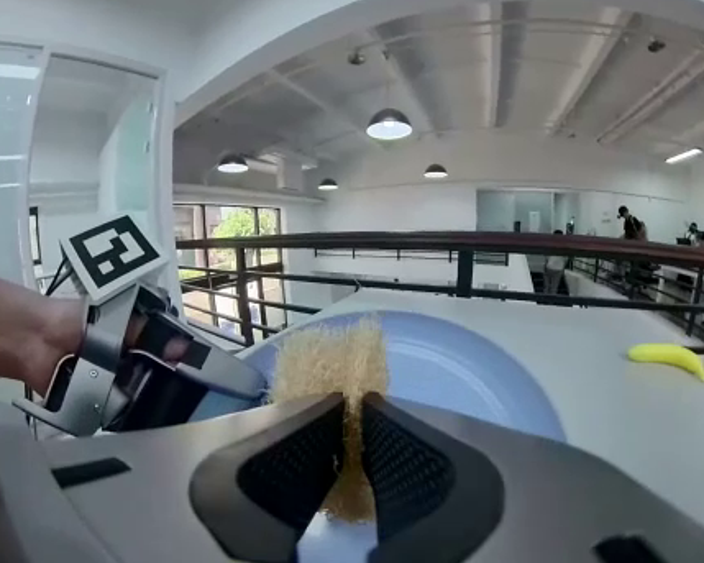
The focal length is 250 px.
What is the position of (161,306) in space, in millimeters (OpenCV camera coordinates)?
(-142, 19, 161)

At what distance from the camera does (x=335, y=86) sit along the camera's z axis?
12.162ft

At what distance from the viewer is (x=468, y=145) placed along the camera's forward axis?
5427 mm

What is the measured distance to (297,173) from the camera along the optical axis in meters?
5.230

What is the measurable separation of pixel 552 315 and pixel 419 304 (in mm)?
427

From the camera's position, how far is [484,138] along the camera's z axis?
5.217m

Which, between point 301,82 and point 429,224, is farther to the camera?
point 429,224

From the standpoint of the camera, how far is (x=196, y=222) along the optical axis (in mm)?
5464

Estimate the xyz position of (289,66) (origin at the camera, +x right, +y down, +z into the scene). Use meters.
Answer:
(-0.970, -3.245, 2.997)

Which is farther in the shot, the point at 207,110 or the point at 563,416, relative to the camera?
the point at 207,110

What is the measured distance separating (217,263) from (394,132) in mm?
5207

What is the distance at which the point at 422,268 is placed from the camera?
683.6cm

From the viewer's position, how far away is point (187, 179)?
451.0 cm

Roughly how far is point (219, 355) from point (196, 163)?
605.8 centimetres

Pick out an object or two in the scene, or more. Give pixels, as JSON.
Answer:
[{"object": "tan sponge", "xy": [327, 357]}]

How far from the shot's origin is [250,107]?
4.101 metres

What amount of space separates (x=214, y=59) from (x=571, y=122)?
6684 mm

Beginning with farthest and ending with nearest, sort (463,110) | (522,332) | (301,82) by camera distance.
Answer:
(463,110)
(301,82)
(522,332)
